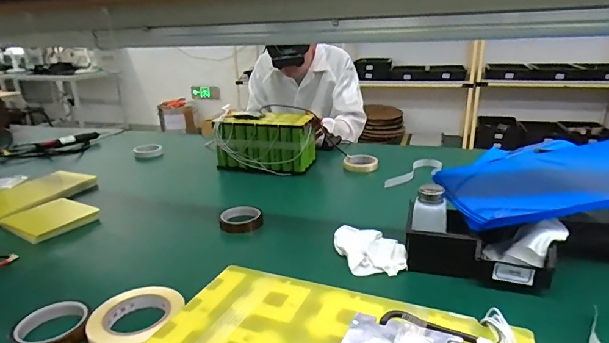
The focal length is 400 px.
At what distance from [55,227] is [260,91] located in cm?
88.1

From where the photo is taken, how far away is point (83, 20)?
0.617m

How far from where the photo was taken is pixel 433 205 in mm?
630

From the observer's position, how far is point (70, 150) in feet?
4.568

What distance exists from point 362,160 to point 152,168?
0.711 meters

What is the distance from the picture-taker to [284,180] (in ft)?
3.733

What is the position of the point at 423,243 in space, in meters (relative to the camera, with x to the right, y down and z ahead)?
(0.188, 0.114, 0.628)

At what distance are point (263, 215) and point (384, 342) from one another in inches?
22.65

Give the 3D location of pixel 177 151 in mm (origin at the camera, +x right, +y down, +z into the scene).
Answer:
(-433, -70, 1365)

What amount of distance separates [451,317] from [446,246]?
30.1 cm

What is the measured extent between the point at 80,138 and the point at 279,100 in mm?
746

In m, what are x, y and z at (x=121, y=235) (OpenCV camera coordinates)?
(-0.413, 0.144, 0.901)

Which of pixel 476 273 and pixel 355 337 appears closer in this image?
pixel 355 337

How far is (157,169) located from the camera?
4.426 feet

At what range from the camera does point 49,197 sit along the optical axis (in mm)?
972

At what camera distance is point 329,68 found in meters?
1.404

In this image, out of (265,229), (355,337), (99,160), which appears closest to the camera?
(355,337)

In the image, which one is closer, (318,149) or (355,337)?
(355,337)

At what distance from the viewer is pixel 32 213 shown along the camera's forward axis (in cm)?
90.0

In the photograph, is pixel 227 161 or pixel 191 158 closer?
pixel 227 161

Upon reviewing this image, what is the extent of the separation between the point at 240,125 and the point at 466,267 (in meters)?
0.735

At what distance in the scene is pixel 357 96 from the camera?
1454 millimetres

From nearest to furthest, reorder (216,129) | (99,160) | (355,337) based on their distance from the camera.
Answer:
(355,337), (216,129), (99,160)
